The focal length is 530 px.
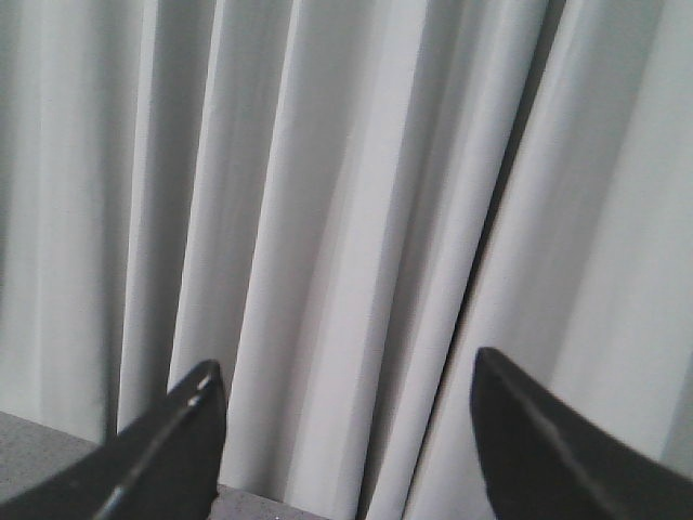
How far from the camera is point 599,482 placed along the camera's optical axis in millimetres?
67

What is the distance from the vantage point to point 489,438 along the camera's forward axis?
103 mm

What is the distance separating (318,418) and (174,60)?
464 millimetres

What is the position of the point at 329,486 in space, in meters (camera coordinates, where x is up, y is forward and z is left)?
(-0.285, 0.638, 0.016)

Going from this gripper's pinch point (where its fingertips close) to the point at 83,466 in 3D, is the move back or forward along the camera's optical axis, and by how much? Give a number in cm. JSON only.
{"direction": "back", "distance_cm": 4.5}

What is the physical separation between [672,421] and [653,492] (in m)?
0.57

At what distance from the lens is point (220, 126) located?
624mm

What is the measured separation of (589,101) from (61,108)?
60.1 centimetres

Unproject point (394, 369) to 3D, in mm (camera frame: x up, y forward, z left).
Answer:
(-145, 630, -61)

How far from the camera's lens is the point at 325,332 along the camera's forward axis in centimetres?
63.5

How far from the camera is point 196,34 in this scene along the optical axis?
64.9 centimetres

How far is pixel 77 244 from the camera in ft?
2.24

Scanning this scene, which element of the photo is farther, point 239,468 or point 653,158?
point 239,468

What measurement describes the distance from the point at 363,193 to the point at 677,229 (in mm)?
315

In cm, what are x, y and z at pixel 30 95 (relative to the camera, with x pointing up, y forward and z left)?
(19.7, 70.0, 40.6)

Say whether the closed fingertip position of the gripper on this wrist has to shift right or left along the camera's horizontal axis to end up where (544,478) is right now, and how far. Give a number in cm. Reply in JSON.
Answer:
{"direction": "right", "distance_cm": 2.7}

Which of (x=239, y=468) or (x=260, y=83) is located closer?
(x=260, y=83)

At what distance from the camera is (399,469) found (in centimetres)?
61.9

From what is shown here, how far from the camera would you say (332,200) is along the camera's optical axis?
0.64 meters

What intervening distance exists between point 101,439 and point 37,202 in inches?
12.99

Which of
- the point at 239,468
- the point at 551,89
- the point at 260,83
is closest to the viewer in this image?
the point at 551,89

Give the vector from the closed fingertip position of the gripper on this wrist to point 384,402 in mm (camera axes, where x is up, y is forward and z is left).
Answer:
(-153, 521, -47)

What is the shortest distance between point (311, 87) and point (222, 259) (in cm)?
24.3

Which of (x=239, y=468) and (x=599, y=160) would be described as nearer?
(x=599, y=160)

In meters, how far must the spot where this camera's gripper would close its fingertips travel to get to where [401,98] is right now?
0.47

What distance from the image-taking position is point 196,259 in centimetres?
66.2

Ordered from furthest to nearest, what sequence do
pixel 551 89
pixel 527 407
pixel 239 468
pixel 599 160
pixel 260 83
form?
pixel 239 468, pixel 260 83, pixel 599 160, pixel 551 89, pixel 527 407
